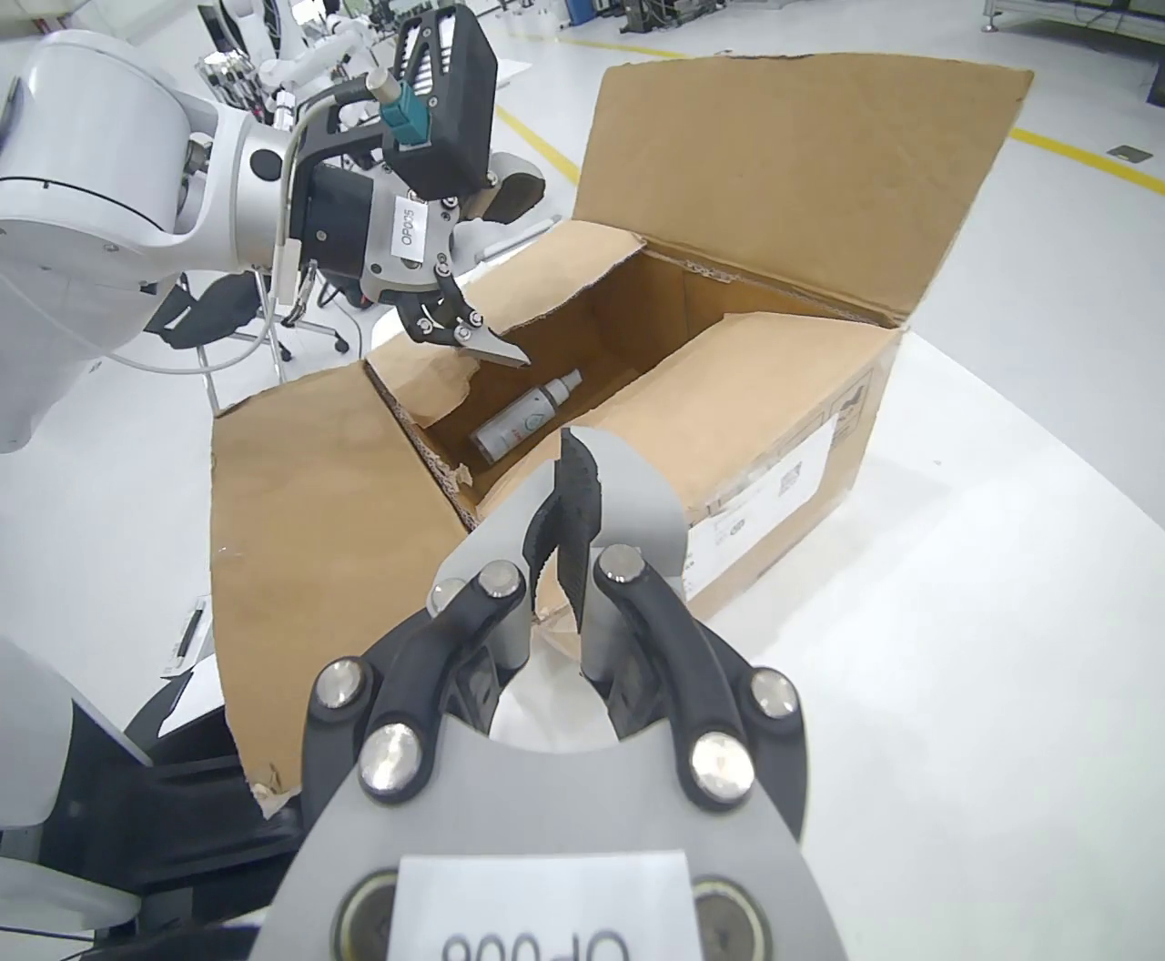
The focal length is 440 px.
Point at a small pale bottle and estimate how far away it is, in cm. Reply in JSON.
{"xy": [521, 420], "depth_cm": 39.9}
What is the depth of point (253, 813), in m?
0.632
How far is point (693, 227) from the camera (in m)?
0.299
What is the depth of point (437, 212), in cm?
25.1
